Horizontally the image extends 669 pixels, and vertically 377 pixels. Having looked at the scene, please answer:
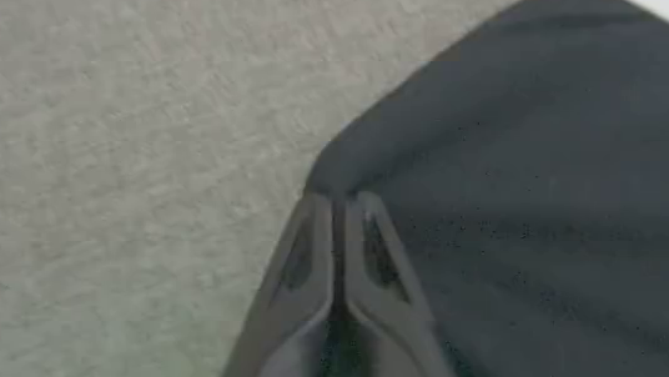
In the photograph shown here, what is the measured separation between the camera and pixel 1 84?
0.459 feet

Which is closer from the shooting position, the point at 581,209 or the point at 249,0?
the point at 581,209

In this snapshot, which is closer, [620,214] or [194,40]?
[620,214]

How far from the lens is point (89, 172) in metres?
0.128

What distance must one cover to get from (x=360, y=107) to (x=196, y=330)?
0.055 meters

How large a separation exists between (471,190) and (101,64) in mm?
88

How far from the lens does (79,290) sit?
0.119 m

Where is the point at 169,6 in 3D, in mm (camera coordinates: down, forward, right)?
(-44, 144, -40)

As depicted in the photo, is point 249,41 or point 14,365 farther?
point 249,41

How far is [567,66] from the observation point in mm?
130

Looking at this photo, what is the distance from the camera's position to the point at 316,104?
0.424ft

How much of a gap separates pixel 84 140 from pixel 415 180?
0.072 metres

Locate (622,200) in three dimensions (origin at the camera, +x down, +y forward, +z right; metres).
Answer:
(0.002, 0.118, 0.055)

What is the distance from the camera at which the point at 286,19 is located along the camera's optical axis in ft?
0.454

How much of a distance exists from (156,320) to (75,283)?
0.062ft

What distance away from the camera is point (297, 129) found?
0.417 ft

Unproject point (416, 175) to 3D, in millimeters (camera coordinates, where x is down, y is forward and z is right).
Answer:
(-3, 124, 16)

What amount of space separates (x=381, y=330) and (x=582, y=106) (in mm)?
77

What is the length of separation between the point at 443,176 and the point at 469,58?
0.082 feet

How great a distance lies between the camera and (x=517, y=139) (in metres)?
0.127

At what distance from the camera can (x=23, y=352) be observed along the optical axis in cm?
11.5
